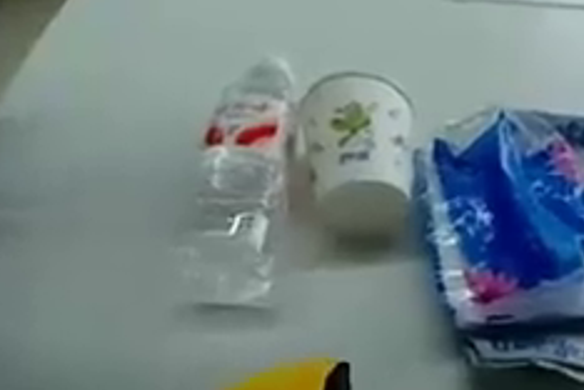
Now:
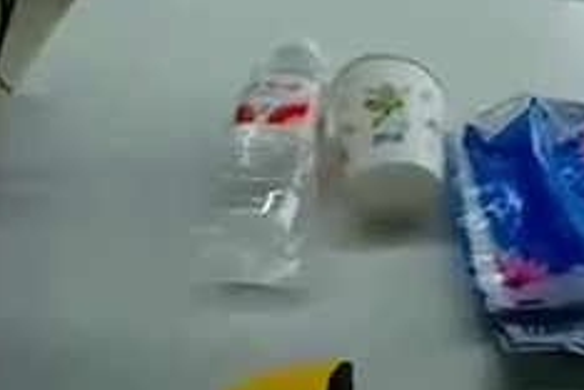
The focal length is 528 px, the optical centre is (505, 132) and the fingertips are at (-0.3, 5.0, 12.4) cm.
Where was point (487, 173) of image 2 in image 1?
[456, 188]
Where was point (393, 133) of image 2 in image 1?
[359, 152]
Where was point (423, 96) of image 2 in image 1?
[390, 113]
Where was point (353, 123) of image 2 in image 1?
[321, 142]
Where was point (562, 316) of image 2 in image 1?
[533, 330]
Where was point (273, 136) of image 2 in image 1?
[242, 157]
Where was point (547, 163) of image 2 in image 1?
[516, 177]
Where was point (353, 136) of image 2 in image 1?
[321, 155]
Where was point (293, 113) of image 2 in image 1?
[262, 134]
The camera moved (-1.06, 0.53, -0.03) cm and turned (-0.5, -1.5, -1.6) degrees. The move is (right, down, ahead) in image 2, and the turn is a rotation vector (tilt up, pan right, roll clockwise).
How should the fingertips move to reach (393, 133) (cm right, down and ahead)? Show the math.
Match in image 1: (359, 152)
Lens distortion: small
Corrected for the turn = (359, 152) rotated by (0.5, 1.5, 1.6) degrees = (373, 143)
Parallax in x = 373 − 393 = -20 px
Pixels from centre = 373 − 505 = -132 px
Depth = (focal length × move right − pixels from centre × move ahead) ÷ parallax = (528 × (-1.06) − (-132) × (-0.03)) ÷ (-20) = (-559.68 − 3.96) ÷ (-20) = -563.64 ÷ (-20) = 28.2 cm
Right of the camera = (x − centre x) × depth ÷ focal length = (393 − 505) × 28.2 ÷ 528 = -6.0 cm
Down from the camera = (y − centre y) × depth ÷ focal length = (133 − 132) × 28.2 ÷ 528 = 0.1 cm
From the fingertips = (right, down, depth) − fingertips = (-6.0, 0.1, 28.2) − (-0.3, 5.0, 12.4) = (-5.7, -4.9, 15.8) cm
Between the fingers? no
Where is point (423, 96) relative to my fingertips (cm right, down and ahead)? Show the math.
Match in image 1: (390, 113)
Lens distortion: small
Corrected for the turn = (390, 113) rotated by (0.5, 1.5, 1.6) degrees = (405, 106)
Parallax in x = 405 − 423 = -18 px
Pixels from centre = 405 − 505 = -100 px
Depth = (focal length × move right − pixels from centre × move ahead) ÷ parallax = (528 × (-1.06) − (-100) × (-0.03)) ÷ (-18) = (-559.68 − 3) ÷ (-18) = -562.68 ÷ (-18) = 31.3 cm
Right of the camera = (x − centre x) × depth ÷ focal length = (423 − 505) × 31.3 ÷ 528 = -4.9 cm
Down from the camera = (y − centre y) × depth ÷ focal length = (96 − 132) × 31.3 ÷ 528 = -2.1 cm
From the fingertips = (right, down, depth) − fingertips = (-4.9, -2.1, 31.3) − (-0.3, 5.0, 12.4) = (-4.6, -7.1, 18.9) cm
Between the fingers? no
